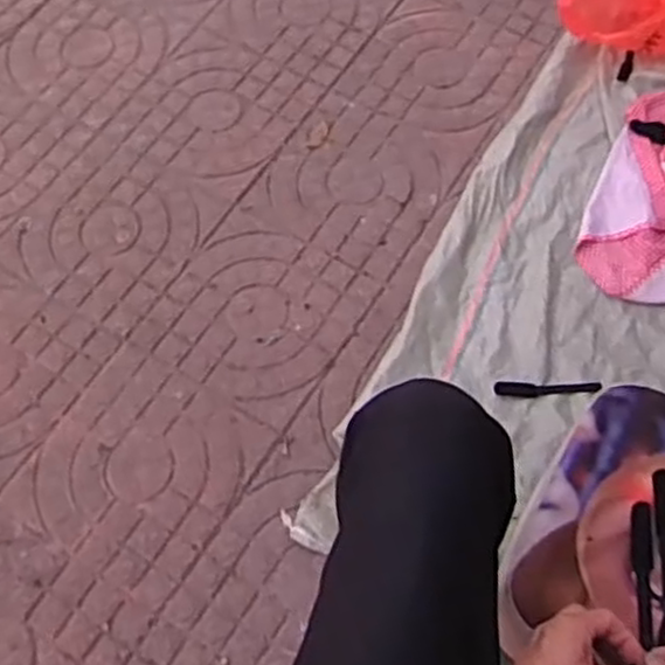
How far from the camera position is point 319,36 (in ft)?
4.415

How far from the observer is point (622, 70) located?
1.305 meters

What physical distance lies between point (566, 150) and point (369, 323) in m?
0.411

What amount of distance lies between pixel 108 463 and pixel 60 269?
29.2cm

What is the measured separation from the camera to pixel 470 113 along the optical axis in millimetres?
1273

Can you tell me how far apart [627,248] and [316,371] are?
472 mm

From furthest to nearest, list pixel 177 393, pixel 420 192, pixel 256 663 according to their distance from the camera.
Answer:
pixel 420 192 > pixel 177 393 > pixel 256 663

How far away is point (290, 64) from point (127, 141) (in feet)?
0.929

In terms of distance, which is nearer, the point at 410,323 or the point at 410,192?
the point at 410,323

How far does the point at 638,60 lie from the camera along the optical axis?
4.274ft

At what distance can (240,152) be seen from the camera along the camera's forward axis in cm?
124.8

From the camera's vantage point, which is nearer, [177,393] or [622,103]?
[177,393]

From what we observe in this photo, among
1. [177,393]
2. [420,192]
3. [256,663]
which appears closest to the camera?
[256,663]

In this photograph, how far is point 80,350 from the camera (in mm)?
1114

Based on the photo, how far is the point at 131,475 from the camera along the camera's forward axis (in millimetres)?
1041

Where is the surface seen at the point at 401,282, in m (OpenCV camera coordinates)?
(0.095, -0.069, 1.150)

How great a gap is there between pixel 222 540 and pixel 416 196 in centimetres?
55.4

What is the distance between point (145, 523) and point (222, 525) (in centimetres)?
9.3

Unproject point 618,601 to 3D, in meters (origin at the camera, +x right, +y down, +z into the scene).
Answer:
(0.245, 0.230, 0.710)

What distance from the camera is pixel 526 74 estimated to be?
1303mm

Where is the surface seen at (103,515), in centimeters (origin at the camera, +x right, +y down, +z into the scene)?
(-27.5, 22.0, 102.2)

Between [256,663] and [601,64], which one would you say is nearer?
[256,663]

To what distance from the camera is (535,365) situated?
1.091 meters
